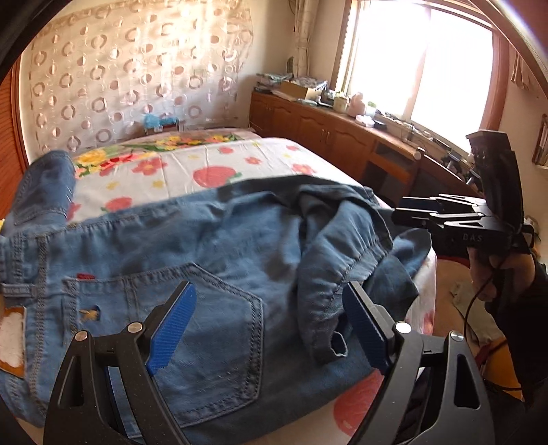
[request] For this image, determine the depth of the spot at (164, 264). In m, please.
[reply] Roughly 0.176 m.
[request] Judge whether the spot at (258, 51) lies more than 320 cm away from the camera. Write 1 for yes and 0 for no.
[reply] 0
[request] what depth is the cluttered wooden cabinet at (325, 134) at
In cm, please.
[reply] Roughly 138.8 cm.
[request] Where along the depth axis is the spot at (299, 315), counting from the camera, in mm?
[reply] Roughly 148 mm.
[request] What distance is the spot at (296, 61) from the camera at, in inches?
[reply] Roughly 60.5 in.
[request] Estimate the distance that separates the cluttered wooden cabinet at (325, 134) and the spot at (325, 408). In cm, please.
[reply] Roughly 156.7 cm.
